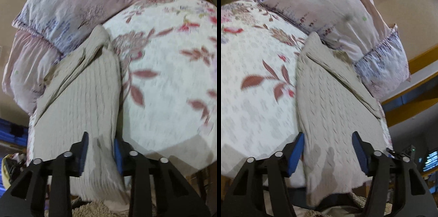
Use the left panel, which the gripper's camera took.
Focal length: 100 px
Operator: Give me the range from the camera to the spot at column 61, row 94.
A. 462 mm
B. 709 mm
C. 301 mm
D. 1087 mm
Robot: C
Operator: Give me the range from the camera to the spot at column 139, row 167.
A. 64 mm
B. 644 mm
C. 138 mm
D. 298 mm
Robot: A
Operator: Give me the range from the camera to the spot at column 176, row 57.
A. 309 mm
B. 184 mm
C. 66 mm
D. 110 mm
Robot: D
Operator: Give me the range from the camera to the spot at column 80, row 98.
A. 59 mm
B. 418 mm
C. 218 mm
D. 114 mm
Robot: C
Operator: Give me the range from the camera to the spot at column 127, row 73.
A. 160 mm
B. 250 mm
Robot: A
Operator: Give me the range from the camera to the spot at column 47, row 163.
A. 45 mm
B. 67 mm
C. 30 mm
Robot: B
